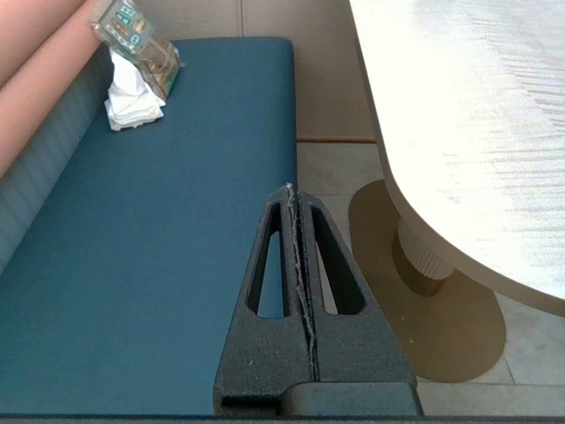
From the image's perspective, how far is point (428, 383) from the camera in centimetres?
106.3

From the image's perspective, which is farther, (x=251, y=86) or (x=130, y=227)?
(x=251, y=86)

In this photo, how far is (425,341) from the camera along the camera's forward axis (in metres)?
1.142

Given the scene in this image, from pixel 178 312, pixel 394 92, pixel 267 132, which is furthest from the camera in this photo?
pixel 267 132

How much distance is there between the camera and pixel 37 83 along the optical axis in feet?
2.397

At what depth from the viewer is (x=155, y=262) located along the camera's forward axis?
70.5cm

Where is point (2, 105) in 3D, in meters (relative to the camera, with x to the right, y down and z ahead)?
(-0.502, -0.191, 0.649)

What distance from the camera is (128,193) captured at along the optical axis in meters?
0.830

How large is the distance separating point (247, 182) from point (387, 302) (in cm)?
64.7

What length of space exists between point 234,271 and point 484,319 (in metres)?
0.884

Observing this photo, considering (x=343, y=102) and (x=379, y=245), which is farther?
(x=343, y=102)

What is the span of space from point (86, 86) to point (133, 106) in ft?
0.497

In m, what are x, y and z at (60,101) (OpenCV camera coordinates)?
(-0.541, -0.270, 0.896)

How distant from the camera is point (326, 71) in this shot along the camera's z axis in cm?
154.8

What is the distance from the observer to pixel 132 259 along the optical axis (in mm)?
707

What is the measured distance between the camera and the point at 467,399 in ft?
3.414

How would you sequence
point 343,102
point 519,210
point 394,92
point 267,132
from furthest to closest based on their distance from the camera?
point 343,102 > point 267,132 > point 394,92 > point 519,210

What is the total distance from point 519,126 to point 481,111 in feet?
0.145

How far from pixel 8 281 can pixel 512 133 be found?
0.831 meters

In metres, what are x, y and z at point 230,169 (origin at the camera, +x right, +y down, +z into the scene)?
(-0.123, -0.100, 0.888)

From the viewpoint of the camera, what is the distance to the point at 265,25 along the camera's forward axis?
1.426 m

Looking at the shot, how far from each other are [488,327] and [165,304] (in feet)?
3.240

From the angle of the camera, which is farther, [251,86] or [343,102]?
[343,102]
